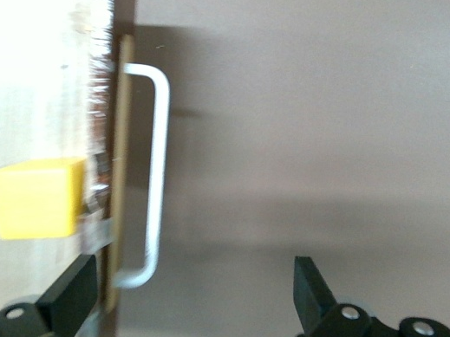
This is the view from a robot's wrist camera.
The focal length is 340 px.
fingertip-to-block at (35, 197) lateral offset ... 11 cm left
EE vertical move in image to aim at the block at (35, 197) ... up
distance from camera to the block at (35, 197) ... 23 cm
